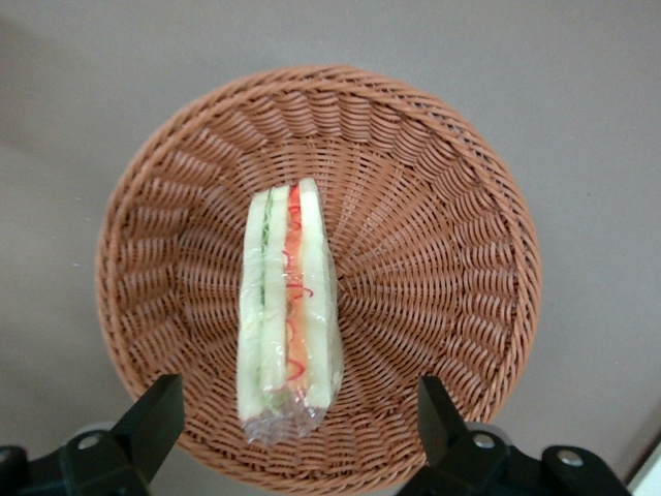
round reddish-brown wicker basket in frame:
yep
plastic-wrapped triangular white-bread sandwich pixel:
288,316
range the point at 518,470 to the point at 165,192:
9.9 inches
